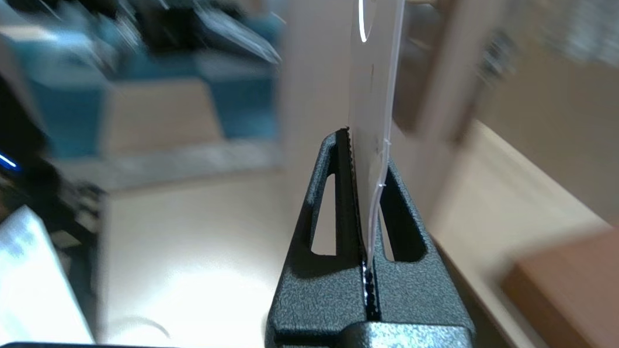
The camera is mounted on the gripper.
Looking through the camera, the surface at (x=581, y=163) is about 97.9 cm away.
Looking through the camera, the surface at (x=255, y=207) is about 143.2 cm away.
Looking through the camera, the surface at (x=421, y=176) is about 43.5 cm away.
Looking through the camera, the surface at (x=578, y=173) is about 99.1 cm away.
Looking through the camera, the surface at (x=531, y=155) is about 111.6 cm away.
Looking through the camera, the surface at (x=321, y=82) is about 81.2 cm away.
